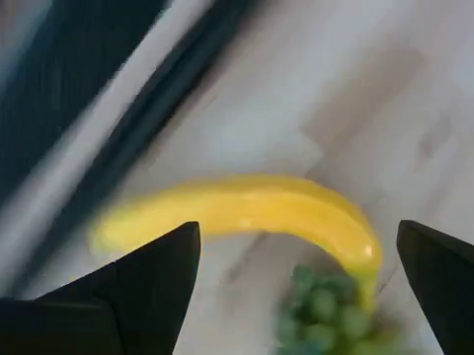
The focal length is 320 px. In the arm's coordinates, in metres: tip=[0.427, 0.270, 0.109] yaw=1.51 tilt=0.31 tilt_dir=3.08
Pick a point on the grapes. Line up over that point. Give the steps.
Grapes: pixel (326, 311)
Going straight down, the gripper lands at: (287, 208)
Error right in the picture ≈ 0.025 m
Error up in the picture ≈ -0.066 m
Picture right, in the arm's axes = (cos(yaw), sin(yaw)) = (cos(1.51), sin(1.51)) = (0.061, 0.998)
Picture up, in the arm's axes = (-sin(yaw), cos(yaw)) = (-0.998, 0.061)
Move = error right * picture right + error up * picture up = 0.025 * (0.061, 0.998) + (-0.066) * (-0.998, 0.061) = (0.067, 0.021) m
Target = tip + move = (0.427, 0.270) + (0.067, 0.021) = (0.494, 0.291) m
Distance to move = sqrt(0.067^2 + 0.021^2) = 0.070 m
Already lined up (within 0.02 m)? 0.070 >= 0.02, so no
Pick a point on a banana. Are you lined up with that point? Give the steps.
Banana: pixel (246, 213)
Going straight down, the gripper lands at: (287, 208)
Error right in the picture ≈ -0.024 m
Error up in the picture ≈ -0.003 m
Picture right, in the arm's axes = (cos(yaw), sin(yaw)) = (cos(1.51), sin(1.51)) = (0.061, 0.998)
Picture up, in the arm's axes = (-sin(yaw), cos(yaw)) = (-0.998, 0.061)
Move = error right * picture right + error up * picture up = -0.024 * (0.061, 0.998) + (-0.003) * (-0.998, 0.061) = (0.002, -0.024) m
Target = tip + move = (0.427, 0.270) + (0.002, -0.024) = (0.429, 0.246) m
Distance to move = sqrt(0.002^2 + (-0.024)^2) = 0.024 m
Lined up (within 0.02 m)? 0.024 >= 0.02, so no
